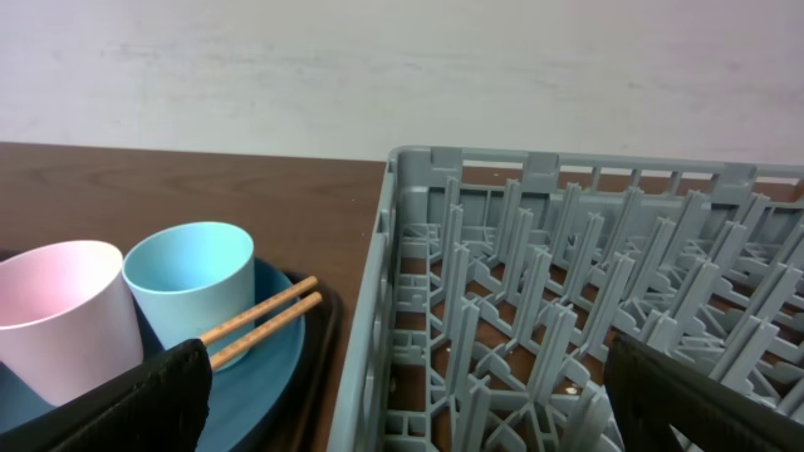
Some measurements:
how far do I still have to push forward to be even with the pink cup
No need to be exact.
0.10m
tcp to the grey rack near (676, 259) along the approach axis, how far
No need to be exact.
0.27m
is the pink cup more right than the gripper fingers
Return a boolean.
false
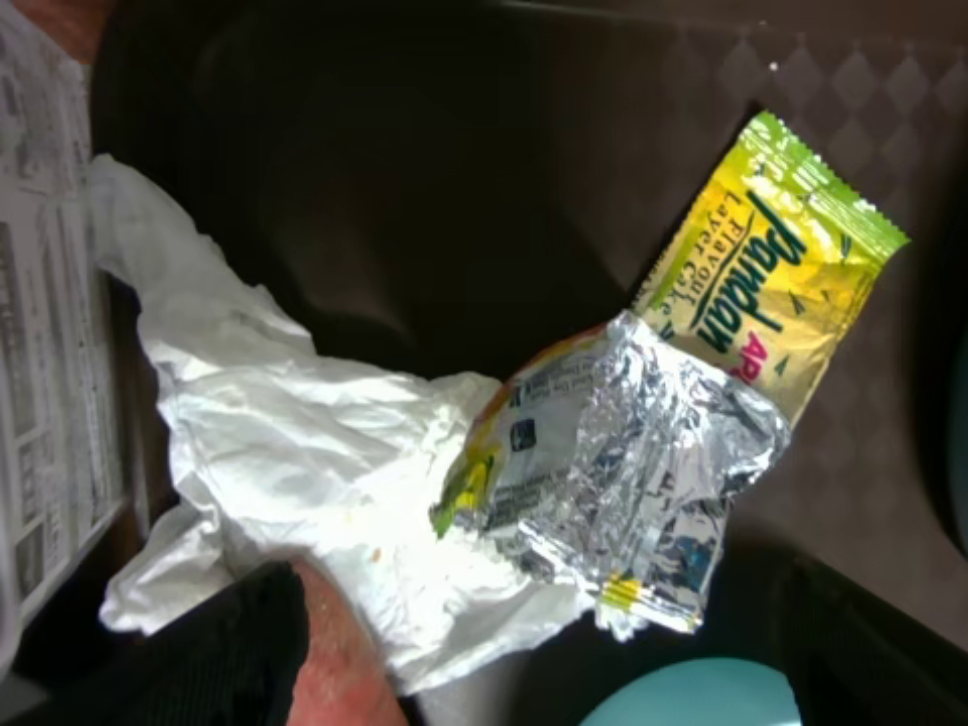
how far do I still have to push forward to be even with the white tissue
No need to be exact.
0.05m
is the white tissue more right than the gripper fingers
Return a boolean.
false
